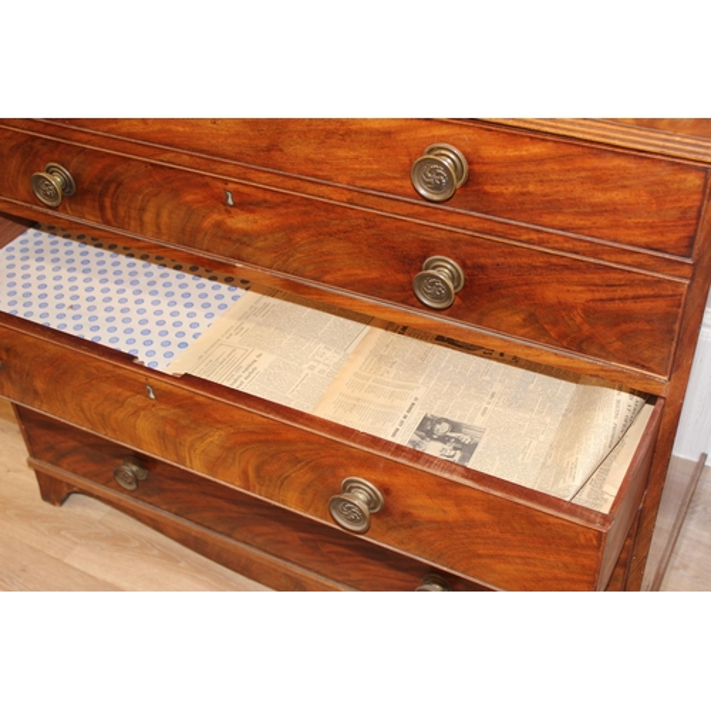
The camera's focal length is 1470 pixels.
How far away from the viewer does the newspaper at [420, 390] sit? I need it in m.

1.70 m

